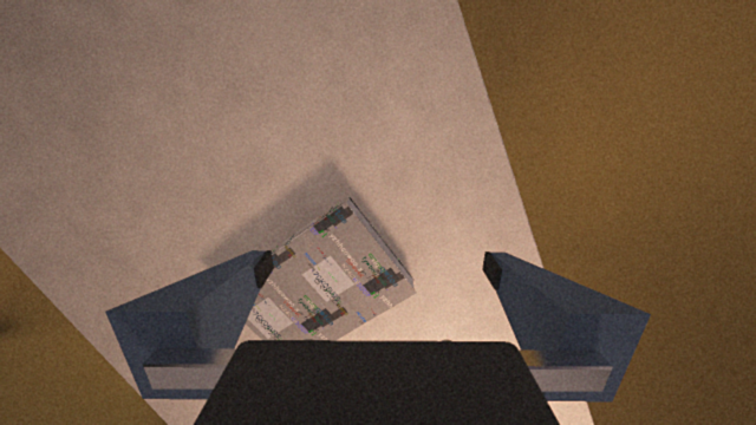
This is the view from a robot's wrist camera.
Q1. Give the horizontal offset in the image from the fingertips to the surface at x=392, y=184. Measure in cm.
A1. 1.8 cm to the right.

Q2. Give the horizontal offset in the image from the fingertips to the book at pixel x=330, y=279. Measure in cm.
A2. 6.2 cm to the left.

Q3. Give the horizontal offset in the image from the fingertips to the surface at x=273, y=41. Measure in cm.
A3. 11.4 cm to the left.

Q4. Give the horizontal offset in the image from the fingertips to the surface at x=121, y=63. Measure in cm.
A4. 28.8 cm to the left.

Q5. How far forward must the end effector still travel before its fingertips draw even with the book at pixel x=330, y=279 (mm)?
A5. It's 197 mm.

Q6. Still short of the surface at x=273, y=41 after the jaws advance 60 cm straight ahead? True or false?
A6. false

